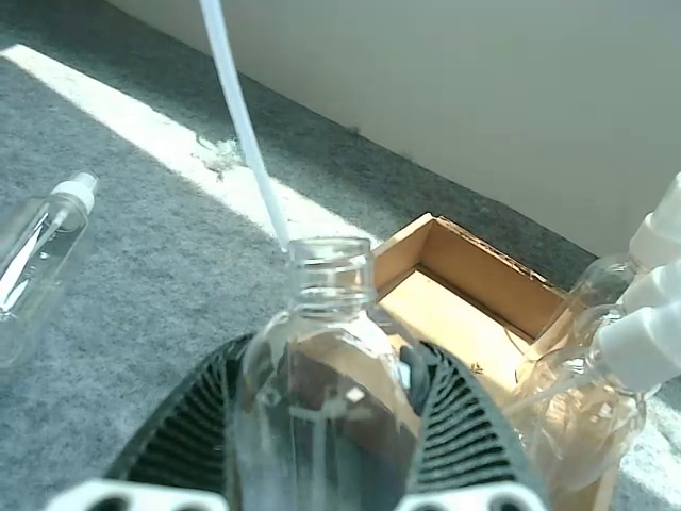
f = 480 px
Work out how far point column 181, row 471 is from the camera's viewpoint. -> 82 mm
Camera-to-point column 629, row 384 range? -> 156 mm
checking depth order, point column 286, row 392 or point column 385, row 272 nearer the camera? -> Point column 286, row 392
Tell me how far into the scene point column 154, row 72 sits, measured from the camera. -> 482 mm
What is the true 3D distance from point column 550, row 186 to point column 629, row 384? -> 309 mm
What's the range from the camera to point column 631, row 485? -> 253 mm
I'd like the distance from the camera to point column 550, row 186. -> 433 mm
